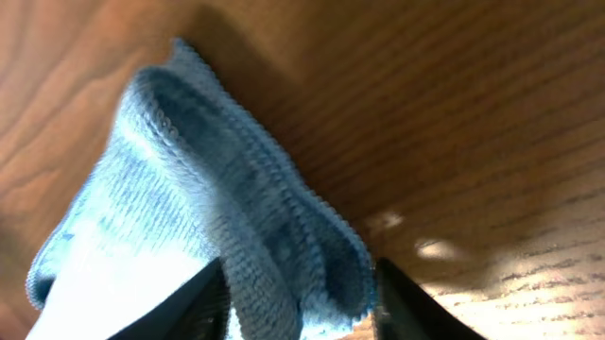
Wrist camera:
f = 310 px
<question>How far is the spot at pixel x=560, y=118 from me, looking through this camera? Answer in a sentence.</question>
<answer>I'd estimate 2.5in.</answer>
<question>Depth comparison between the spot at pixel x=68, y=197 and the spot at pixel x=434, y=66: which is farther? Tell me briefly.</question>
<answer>Farther: the spot at pixel x=68, y=197</answer>
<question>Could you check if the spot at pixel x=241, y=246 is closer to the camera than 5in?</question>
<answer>yes</answer>
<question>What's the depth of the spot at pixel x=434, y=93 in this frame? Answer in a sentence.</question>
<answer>The camera is 2.9in from the spot at pixel x=434, y=93.</answer>
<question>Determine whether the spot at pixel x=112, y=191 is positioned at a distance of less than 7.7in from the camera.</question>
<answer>yes</answer>
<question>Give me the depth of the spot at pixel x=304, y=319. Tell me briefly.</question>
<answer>3.6in or so.</answer>
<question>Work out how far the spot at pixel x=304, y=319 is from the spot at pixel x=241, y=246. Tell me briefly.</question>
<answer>Around 1.2in.</answer>
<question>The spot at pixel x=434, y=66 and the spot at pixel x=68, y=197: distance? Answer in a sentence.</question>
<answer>They're about 7.6in apart.</answer>
